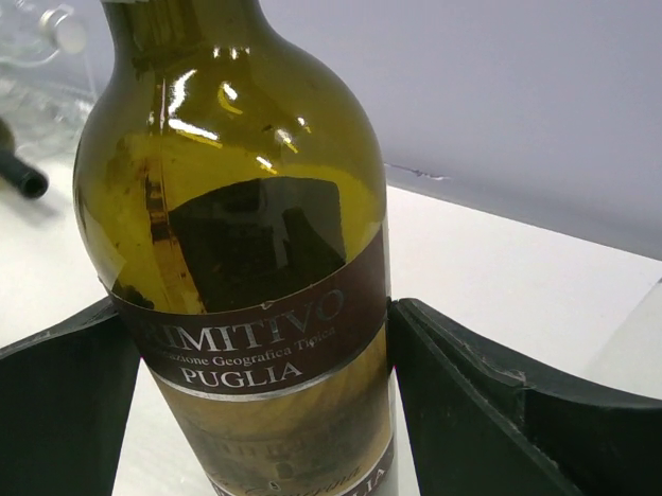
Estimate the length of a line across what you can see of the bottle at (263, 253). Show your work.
True size ≈ 6.5 cm
Endpoints: (93, 260), (384, 249)
Size in the image = √((384 − 93)² + (260 − 249)²) = 291 px
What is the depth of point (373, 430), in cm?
13.2
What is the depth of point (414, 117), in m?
0.497
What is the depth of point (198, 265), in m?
0.088
